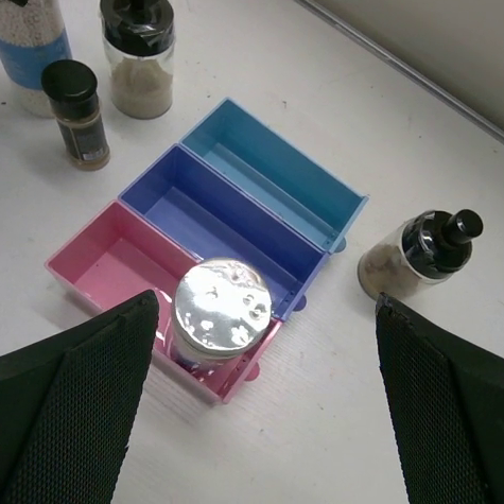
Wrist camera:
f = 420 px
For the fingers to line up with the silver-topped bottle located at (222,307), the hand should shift 2.8 centimeters left.
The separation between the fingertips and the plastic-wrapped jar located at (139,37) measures 31.1 centimeters.
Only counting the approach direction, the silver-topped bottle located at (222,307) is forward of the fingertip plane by 4.6 centimeters.
